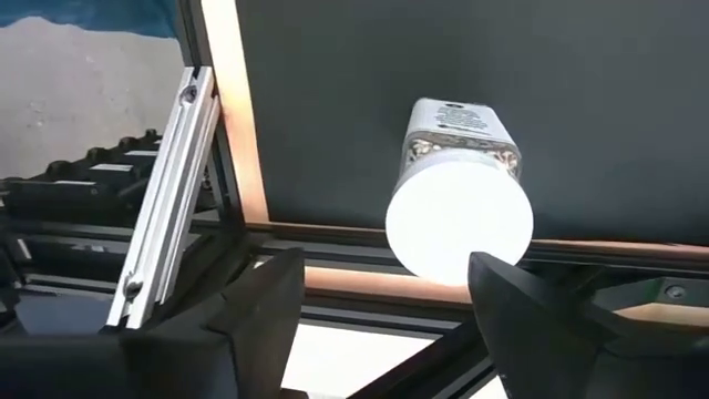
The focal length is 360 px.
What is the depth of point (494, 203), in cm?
10.5
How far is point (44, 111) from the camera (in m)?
1.034
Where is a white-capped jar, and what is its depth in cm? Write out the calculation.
Position in the image: (459, 190)
Endpoints: (396, 184), (530, 205)
Apparent size = sqrt((530 - 396)**2 + (205 - 184)**2) = 136 px
Actual size ~ 4.0 cm
Distance = focal length * actual size / apparent size = 360 * 4.0 / 136 = 10.6 cm
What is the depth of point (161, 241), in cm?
18.9
